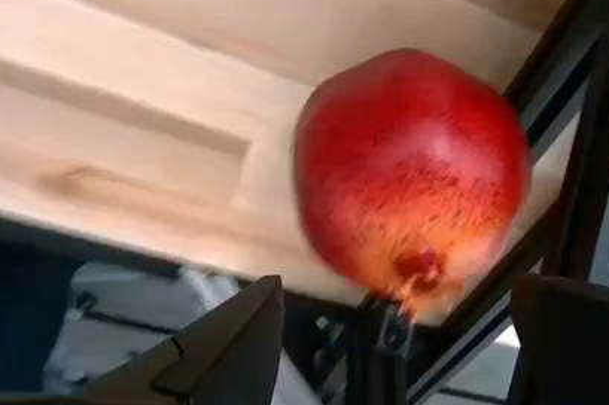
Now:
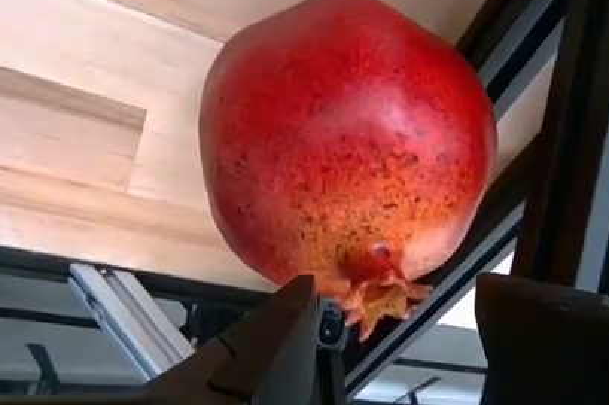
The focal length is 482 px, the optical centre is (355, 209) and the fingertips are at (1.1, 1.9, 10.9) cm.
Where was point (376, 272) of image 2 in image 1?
[424, 270]
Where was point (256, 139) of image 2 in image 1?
[335, 162]
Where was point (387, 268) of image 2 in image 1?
[433, 267]
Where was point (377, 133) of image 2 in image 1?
[426, 160]
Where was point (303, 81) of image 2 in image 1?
[372, 118]
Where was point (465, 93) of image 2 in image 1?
[502, 129]
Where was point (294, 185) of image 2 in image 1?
[361, 199]
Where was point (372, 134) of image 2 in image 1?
[422, 161]
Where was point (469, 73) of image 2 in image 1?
[510, 115]
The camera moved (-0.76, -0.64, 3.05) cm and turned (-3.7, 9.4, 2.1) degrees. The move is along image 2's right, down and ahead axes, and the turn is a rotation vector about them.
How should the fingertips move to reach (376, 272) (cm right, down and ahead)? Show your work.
In image 1: (424, 270)
Lens distortion: small
Without the rotation = (424, 270) rotated by (3.7, -9.4, -2.1) degrees = (346, 237)
Shift in y = 237 - 272 = -35 px
Pixels from centre = 237 - 209 = 28 px
Depth = (focal length * move down - pixels from centre * move ahead) / shift = (482 * (-0.64) - 28 * 3.05) / (-35) = (-308.48 - 85.4) / (-35) = -393.88 / (-35) = 11.3 cm
Right of the camera = (x - centre x) * depth / focal length = (376 - 355) * 11.3 / 482 = 0.5 cm
Down from the camera = (y - centre y) * depth / focal length = (272 - 209) * 11.3 / 482 = 1.5 cm
From the fingertips = (right, down, depth) - fingertips = (0.5, 1.5, 11.3) - (1.1, 1.9, 10.9) = (-0.6, -0.4, 0.4) cm
Is that point where the fingertips would close? yes
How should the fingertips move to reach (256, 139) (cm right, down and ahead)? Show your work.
In image 1: (335, 162)
Lens distortion: small
Without the rotation = (335, 162) rotated by (3.7, -9.4, -2.1) degrees = (252, 131)
Shift in y = 131 - 139 = -8 px, too small to triangulate
Estimated depth: about 10.6 cm
Right of the camera = (x - centre x) * depth / focal length = (256 - 355) * 10.6 / 482 = -2.2 cm
Down from the camera = (y - centre y) * depth / focal length = (139 - 209) * 10.6 / 482 = -1.5 cm
From the fingertips = (right, down, depth) - fingertips = (-2.2, -1.5, 10.6) - (1.1, 1.9, 10.9) = (-3.3, -3.4, -0.3) cm
Is that point where the fingertips would close? no
